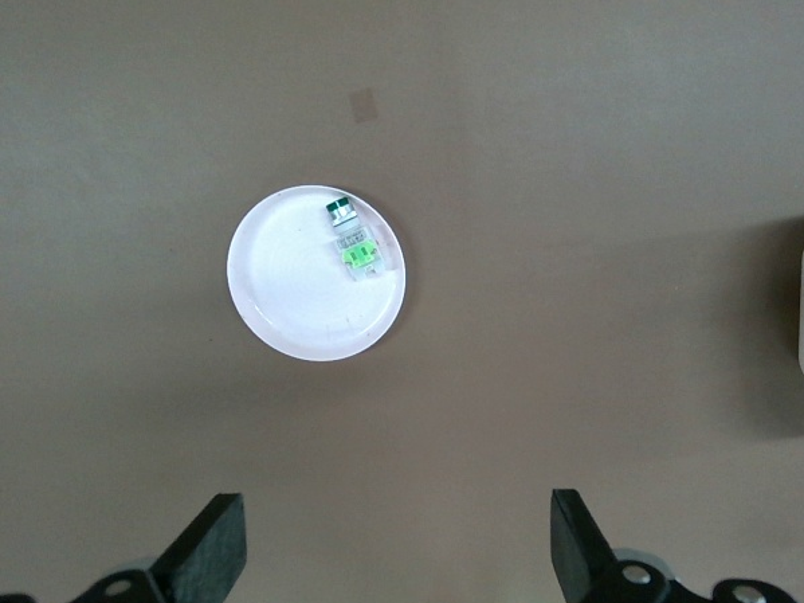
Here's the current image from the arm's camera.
Whether the white plate @ (297, 294) is to the gripper's right. (Y/N)
N
How much up-down offset separates the white plate @ (297, 294) from the TCP's approach line in the tool frame in centimetres? Round it.
Relative to where the jaws point in the wrist view, the white plate @ (297, 294) is 4 cm up.
please estimate depth for the white plate @ (297, 294)
(in centimetres) Round it.
The estimated depth of the white plate @ (297, 294) from the camera is 56 cm.
